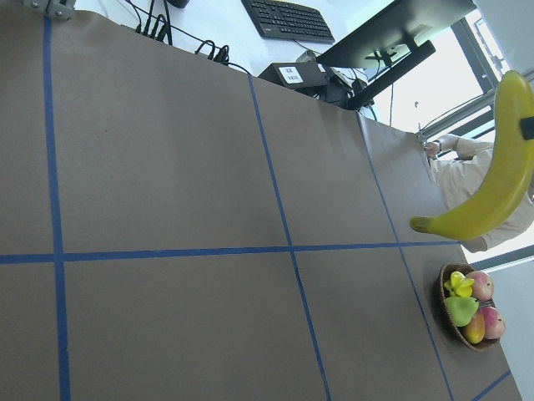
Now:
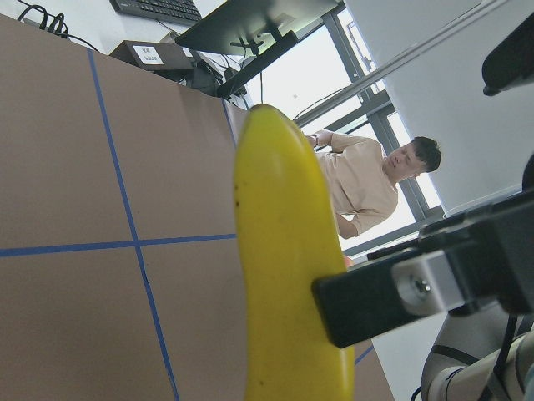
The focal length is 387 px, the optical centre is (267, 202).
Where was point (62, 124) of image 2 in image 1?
[233, 143]
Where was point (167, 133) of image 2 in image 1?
[311, 147]
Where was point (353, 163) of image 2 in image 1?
[483, 171]
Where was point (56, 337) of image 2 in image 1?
[236, 327]
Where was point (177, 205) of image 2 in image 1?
[321, 214]
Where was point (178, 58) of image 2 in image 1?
[315, 76]
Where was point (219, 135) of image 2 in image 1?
[355, 147]
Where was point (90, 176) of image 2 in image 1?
[254, 188]
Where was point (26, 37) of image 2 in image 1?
[204, 69]
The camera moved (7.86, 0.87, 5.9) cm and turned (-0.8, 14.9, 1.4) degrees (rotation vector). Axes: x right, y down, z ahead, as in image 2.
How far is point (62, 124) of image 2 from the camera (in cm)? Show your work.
Same point in image 1: (233, 143)
Lens distortion: small
With the camera's turn undone = (233, 143) rotated by (0.8, -14.9, -1.4) degrees = (125, 136)
Parallax in x = 125 - 62 = 63 px
Pixels from centre = 125 - 267 = -142 px
Depth = (focal length * move right - pixels from centre * move ahead) / parallax = (387 * 7.86 - (-142) * 5.9) / 63 = (3041.82 - (-837.8)) / 63 = 3879.62 / 63 = 61.6 cm
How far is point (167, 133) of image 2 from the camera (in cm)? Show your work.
Same point in image 1: (311, 147)
Lens distortion: small
With the camera's turn undone = (311, 147) rotated by (0.8, -14.9, -1.4) degrees = (208, 141)
Parallax in x = 208 - 167 = 41 px
Pixels from centre = 208 - 267 = -59 px
Depth = (focal length * move right - pixels from centre * move ahead) / parallax = (387 * 7.86 - (-59) * 5.9) / 41 = (3041.82 - (-348.1)) / 41 = 3389.92 / 41 = 82.7 cm
